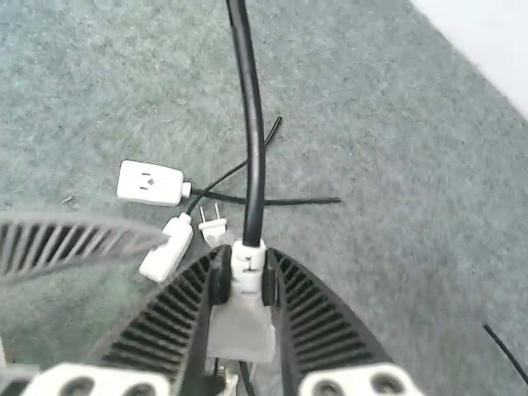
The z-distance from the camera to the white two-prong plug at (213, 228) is 31.0cm.
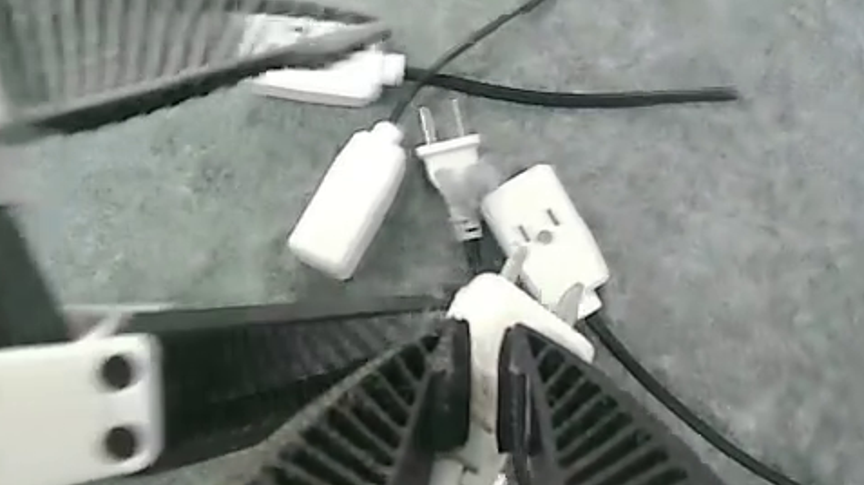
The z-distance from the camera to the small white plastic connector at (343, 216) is 27.6cm.
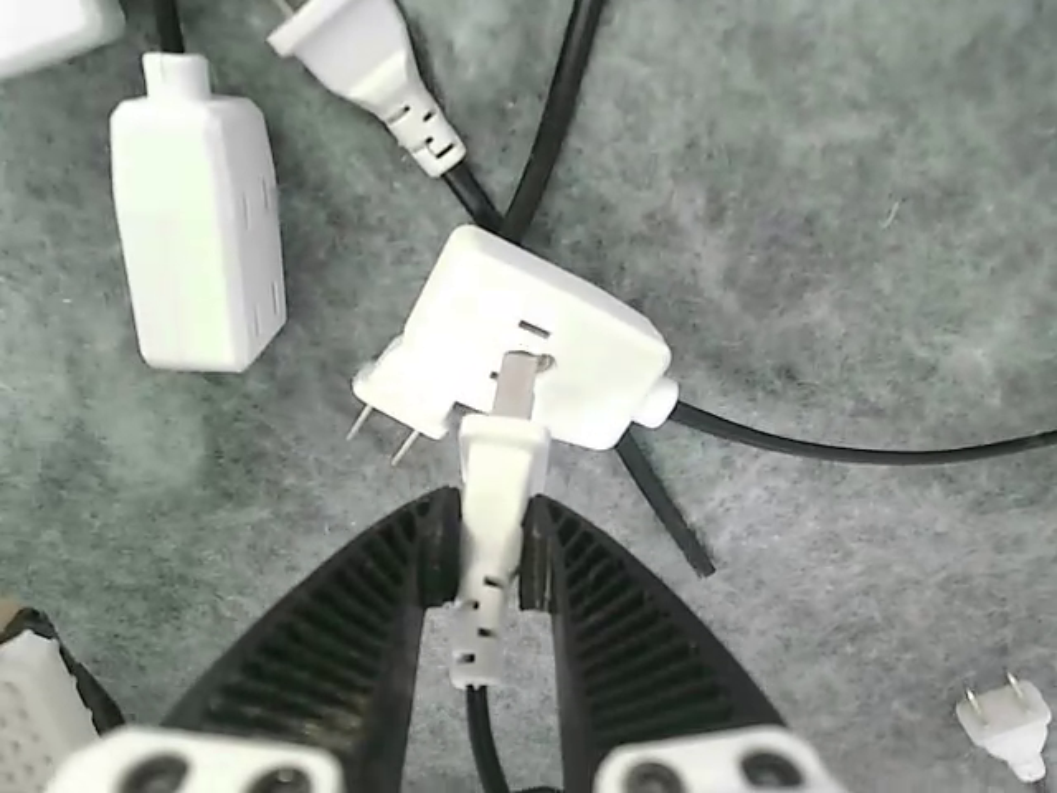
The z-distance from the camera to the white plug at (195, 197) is 13.2cm.
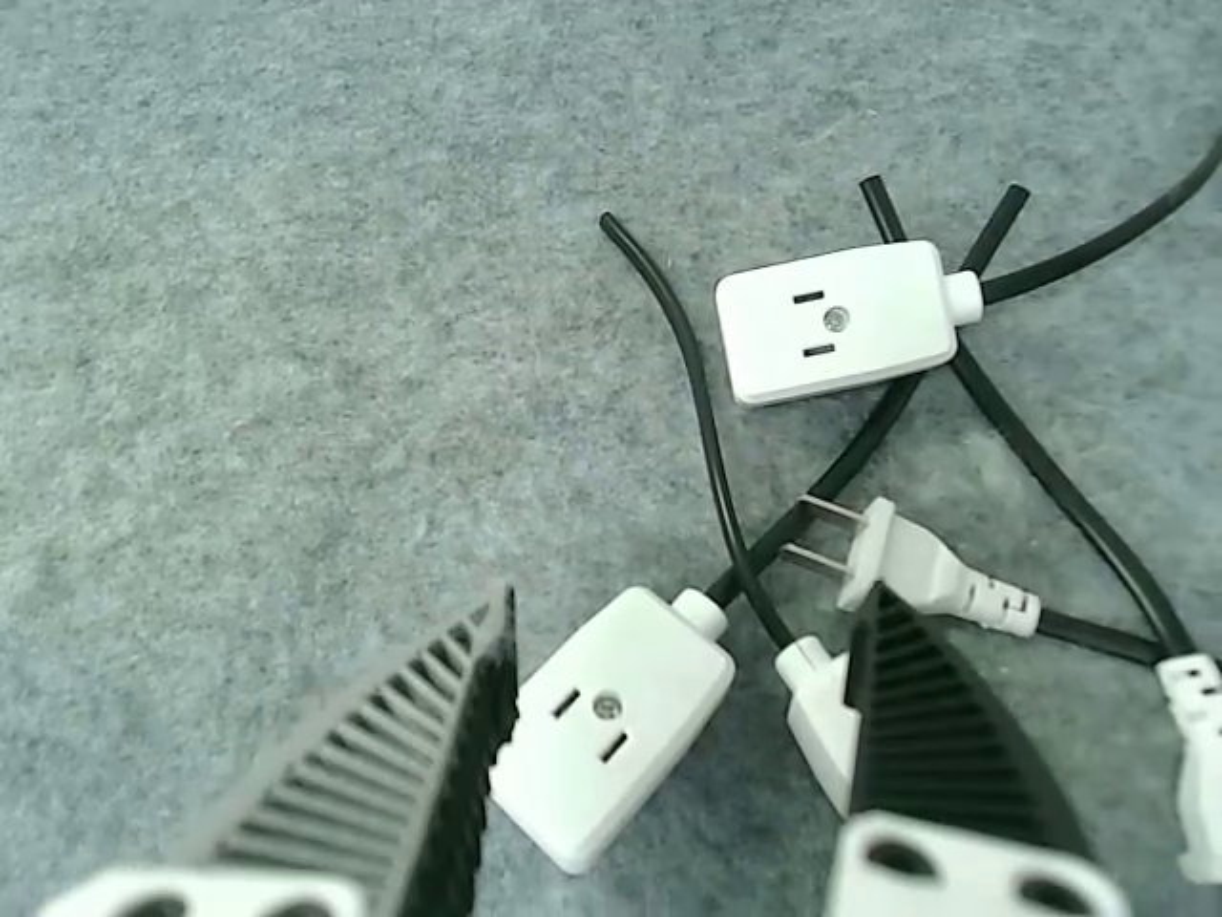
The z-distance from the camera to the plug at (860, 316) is 19.0cm.
